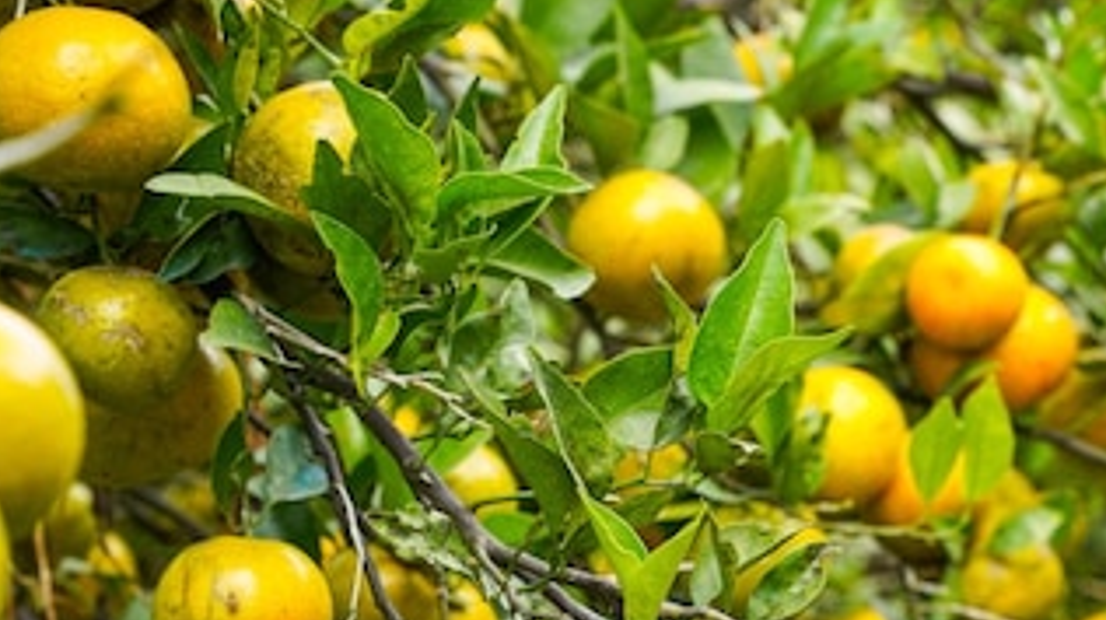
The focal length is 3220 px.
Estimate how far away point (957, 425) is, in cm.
121.3
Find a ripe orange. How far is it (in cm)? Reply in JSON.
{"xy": [78, 85], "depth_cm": 91.4}
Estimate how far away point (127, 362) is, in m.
0.94
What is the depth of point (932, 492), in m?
1.23
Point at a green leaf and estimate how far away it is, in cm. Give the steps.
Pixel: (743, 317)
Edges: (701, 404), (782, 225)
Apparent size = √((782 - 701)² + (404 - 225)²) = 196 px
True size ≈ 6.2 cm
Depth = focal length · true size / apparent size = 3220 · 6.2 / 196 = 101.9 cm
